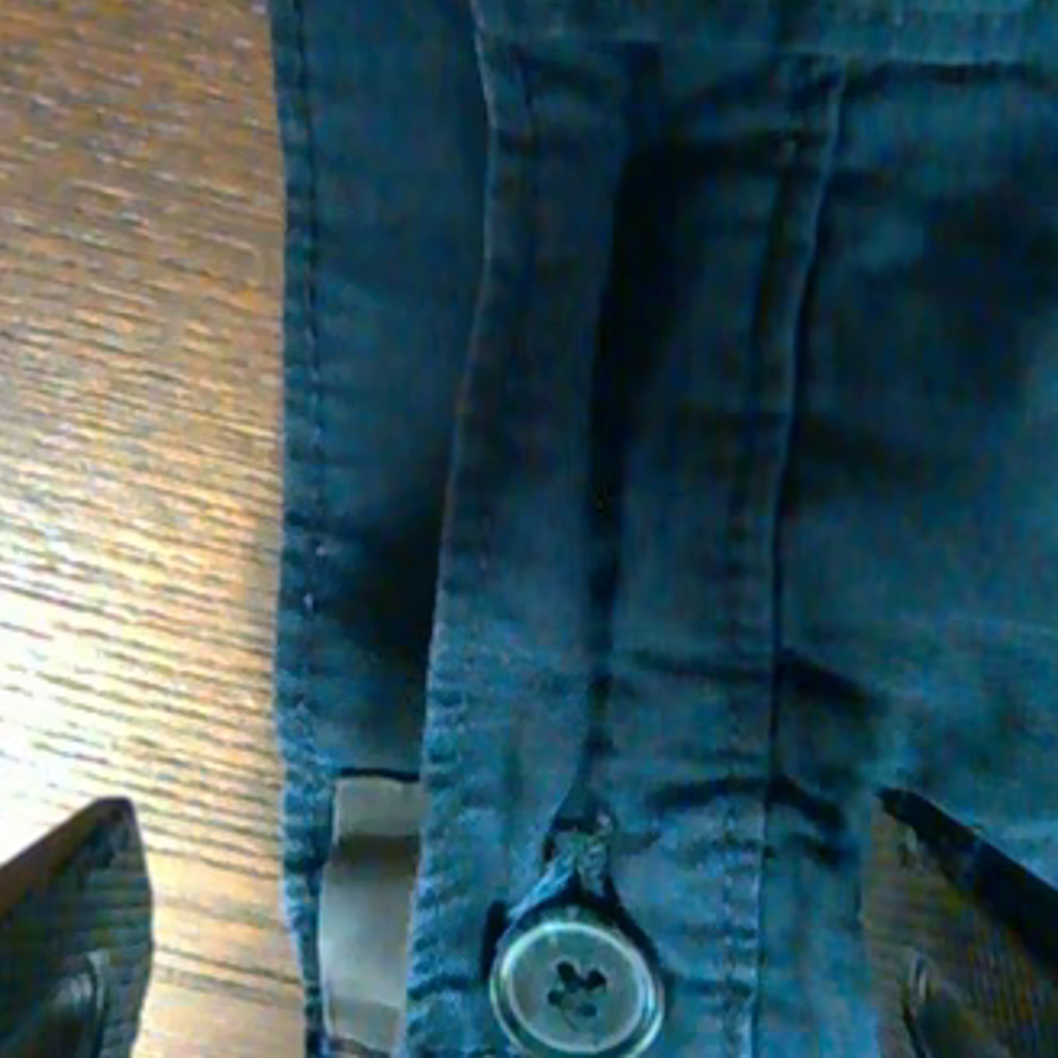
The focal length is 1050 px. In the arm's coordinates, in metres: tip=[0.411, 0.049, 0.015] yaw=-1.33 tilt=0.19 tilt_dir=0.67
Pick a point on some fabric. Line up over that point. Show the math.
Fabric: pixel (914, 249)
Spot straight below the gripper: (517, 757)
Error right in the image ~ 0.036 m
Error up in the image ~ 0.052 m
Image right, in the arm's axes = (cos(yaw), sin(yaw)) = (cos(-1.33), sin(-1.33)) = (0.238, -0.971)
Image up, in the arm's axes = (-sin(yaw), cos(yaw)) = (0.971, 0.238)
Move = error right * image right + error up * image up = 0.036 * (0.238, -0.971) + 0.052 * (0.971, 0.238) = (0.059, -0.023) m
Goal = tip + move = (0.411, 0.049) + (0.059, -0.023) = (0.470, 0.026) m
Distance to move = sqrt(0.059**2 + (-0.023)**2) = 0.063 m
Lined up already (within 0.02 m)? 0.063 >= 0.02, so no
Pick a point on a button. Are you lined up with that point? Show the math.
Button: pixel (578, 998)
Spot straight below the gripper: (517, 757)
Error right in the image ~ 0.007 m
Error up in the image ~ -0.030 m
Image right, in the arm's axes = (cos(yaw), sin(yaw)) = (cos(-1.33), sin(-1.33)) = (0.238, -0.971)
Image up, in the arm's axes = (-sin(yaw), cos(yaw)) = (0.971, 0.238)
Move = error right * image right + error up * image up = 0.007 * (0.238, -0.971) + (-0.030) * (0.971, 0.238) = (-0.027, -0.014) m
Goal = tip + move = (0.411, 0.049) + (-0.027, -0.014) = (0.384, 0.035) m
Distance to move = sqrt((-0.027)**2 + (-0.014)**2) = 0.030 m
Lined up (within 0.02 m)? 0.030 >= 0.02, so no
